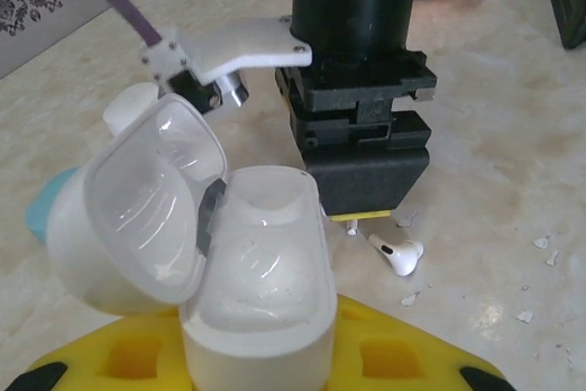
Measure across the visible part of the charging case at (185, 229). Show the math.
Physical size ≈ 4.3 cm
Endpoints: (101, 151), (329, 364)
Size in pixels = √((329 - 101)² + (364 - 151)²) = 312 px
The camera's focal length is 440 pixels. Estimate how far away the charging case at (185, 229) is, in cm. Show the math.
Distance from the camera = focal length · physical size / size in pixels = 440 · 4.3 / 312 = 6.1 cm
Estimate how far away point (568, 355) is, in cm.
19.9
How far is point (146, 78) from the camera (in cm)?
45.6
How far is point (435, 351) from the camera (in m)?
0.066
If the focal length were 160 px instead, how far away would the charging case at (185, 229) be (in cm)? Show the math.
Distance from the camera = focal length · physical size / size in pixels = 160 · 4.3 / 312 = 2.2 cm
